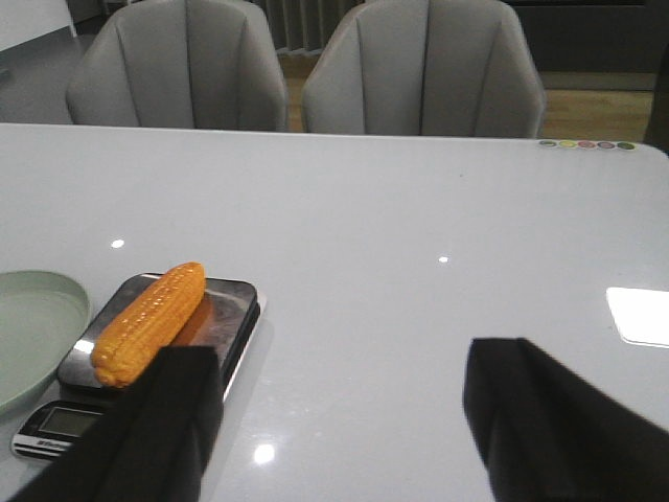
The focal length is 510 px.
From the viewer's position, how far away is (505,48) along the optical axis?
98.7cm

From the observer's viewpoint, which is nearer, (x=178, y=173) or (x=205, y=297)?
(x=205, y=297)

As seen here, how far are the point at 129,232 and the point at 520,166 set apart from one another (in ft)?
1.79

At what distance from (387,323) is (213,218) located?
29.5 cm

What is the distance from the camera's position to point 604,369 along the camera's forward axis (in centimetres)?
44.3

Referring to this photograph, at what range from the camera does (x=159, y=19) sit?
114.6cm

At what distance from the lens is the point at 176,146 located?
34.25 inches

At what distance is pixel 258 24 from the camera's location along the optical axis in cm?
110.7

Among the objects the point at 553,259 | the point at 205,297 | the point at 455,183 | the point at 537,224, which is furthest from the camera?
the point at 455,183

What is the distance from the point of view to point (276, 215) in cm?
67.3

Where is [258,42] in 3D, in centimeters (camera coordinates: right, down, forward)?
(-15.3, -41.2, 108.6)

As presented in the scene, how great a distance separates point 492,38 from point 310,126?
39.6cm

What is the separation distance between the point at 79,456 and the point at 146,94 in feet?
4.03

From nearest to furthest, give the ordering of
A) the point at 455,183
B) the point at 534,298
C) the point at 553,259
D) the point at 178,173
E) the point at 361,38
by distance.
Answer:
1. the point at 534,298
2. the point at 553,259
3. the point at 455,183
4. the point at 178,173
5. the point at 361,38

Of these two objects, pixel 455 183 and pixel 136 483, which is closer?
pixel 136 483

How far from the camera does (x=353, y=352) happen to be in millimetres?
470

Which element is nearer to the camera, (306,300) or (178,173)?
(306,300)

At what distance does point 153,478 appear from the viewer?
0.07 meters

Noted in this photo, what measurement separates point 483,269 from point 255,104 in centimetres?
71.0

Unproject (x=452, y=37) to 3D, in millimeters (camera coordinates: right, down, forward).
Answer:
(245, -409, 1051)

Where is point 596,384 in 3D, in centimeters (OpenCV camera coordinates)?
(22.0, 12.1, 43.1)

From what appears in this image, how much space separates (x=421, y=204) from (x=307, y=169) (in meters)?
0.19

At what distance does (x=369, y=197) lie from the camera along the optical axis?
0.70m
